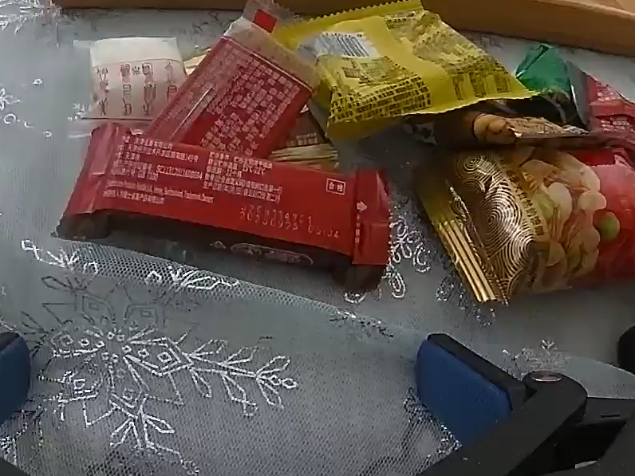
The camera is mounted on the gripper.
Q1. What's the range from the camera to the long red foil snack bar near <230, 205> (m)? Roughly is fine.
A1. 0.16 m

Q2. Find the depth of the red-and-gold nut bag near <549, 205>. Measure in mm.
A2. 143 mm

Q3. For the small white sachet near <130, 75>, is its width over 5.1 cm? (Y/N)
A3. N

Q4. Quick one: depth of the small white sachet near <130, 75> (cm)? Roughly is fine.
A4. 19 cm

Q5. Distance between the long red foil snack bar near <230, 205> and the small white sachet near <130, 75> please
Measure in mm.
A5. 65 mm

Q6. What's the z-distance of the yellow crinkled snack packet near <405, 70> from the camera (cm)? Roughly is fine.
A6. 19 cm

